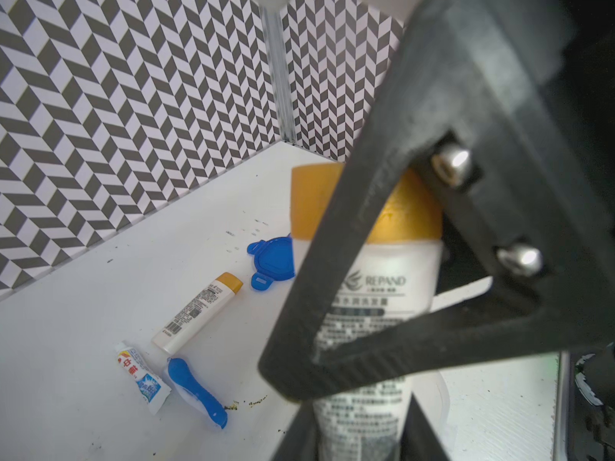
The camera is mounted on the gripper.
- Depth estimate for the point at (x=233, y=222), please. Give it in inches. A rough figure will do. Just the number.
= 20
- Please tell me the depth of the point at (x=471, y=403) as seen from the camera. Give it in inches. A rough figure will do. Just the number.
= 10
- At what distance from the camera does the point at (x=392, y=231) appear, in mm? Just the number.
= 59
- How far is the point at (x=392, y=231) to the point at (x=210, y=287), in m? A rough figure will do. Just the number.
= 0.39
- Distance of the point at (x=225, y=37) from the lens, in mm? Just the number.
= 580
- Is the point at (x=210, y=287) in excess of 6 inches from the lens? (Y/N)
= Y.
